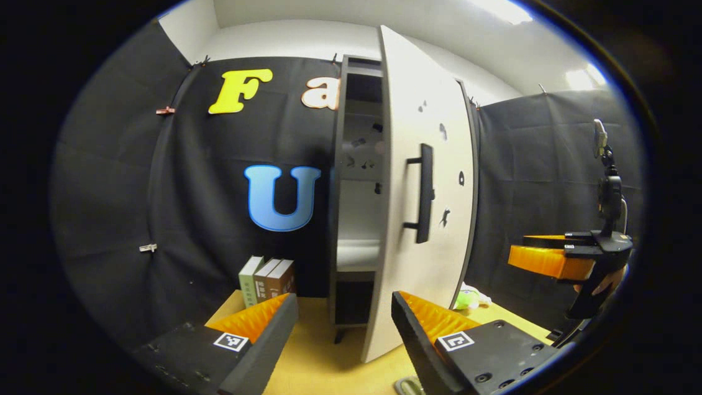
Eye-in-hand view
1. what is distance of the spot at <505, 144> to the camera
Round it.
0.92 m.
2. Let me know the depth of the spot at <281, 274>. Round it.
0.49 m.
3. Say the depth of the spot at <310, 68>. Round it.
0.85 m.
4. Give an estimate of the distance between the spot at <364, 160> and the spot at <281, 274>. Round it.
0.54 m.
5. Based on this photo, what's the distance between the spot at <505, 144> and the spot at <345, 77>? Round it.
1.10 m.
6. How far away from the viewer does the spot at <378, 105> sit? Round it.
0.75 m.
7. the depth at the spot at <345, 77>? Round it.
0.43 m.
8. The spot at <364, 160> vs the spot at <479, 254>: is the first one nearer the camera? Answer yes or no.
Yes.
